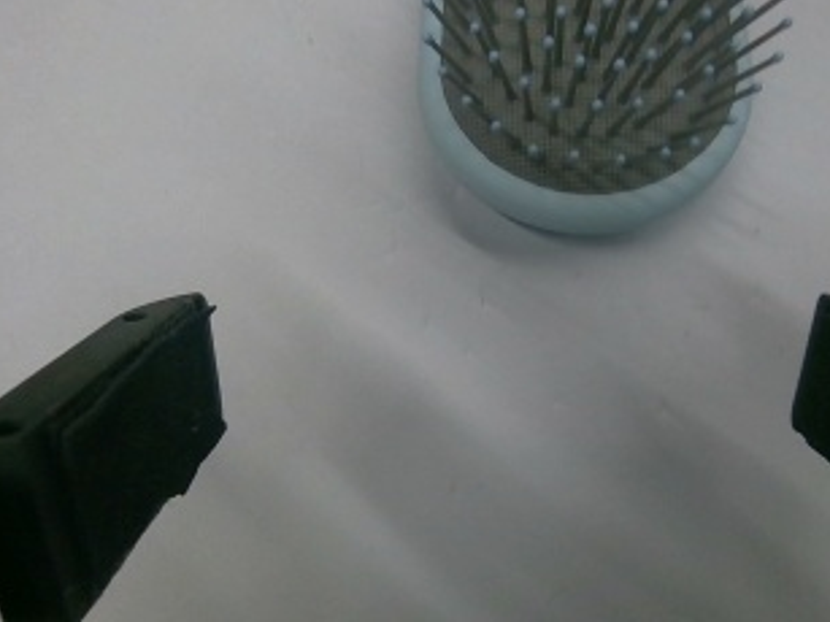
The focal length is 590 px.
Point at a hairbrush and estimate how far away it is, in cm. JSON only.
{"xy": [590, 87], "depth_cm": 11.3}
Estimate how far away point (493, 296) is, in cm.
12.8
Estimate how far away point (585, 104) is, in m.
0.11
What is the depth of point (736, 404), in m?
0.12
